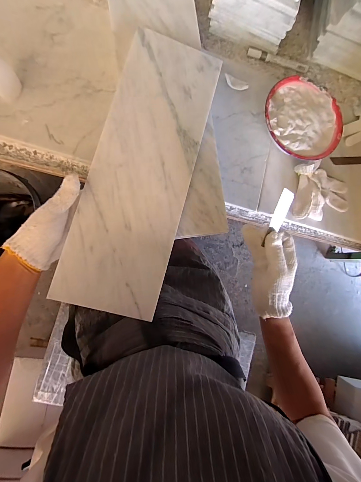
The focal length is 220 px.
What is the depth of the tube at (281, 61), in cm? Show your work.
Opposite edges: (247, 51), (308, 69)
True size ≈ 14.3 cm
Size in the image = √((308 - 247)² + (69 - 51)²) = 64 px
Depth = focal length · true size / size in the image = 220 · 14.3 / 64 = 49.2 cm
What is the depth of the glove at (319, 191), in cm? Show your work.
Opposite edges: (319, 161), (319, 221)
True size ≈ 12.6 cm
Size in the image = 221 - 161 = 60 px
Depth = focal length · true size / size in the image = 220 · 12.6 / 60 = 46.2 cm
